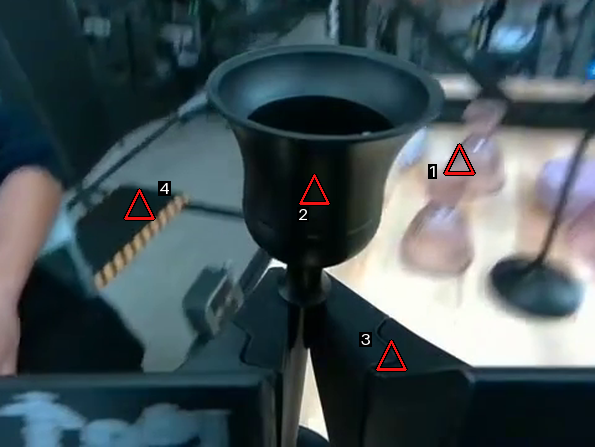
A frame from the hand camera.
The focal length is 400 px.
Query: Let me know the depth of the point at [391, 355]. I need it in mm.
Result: About 64 mm.
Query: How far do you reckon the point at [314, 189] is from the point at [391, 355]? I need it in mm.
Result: About 29 mm.
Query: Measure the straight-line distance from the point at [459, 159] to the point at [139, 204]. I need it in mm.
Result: About 1846 mm.
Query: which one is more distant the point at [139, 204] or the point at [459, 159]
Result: The point at [139, 204].
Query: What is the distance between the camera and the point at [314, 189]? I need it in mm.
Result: About 70 mm.
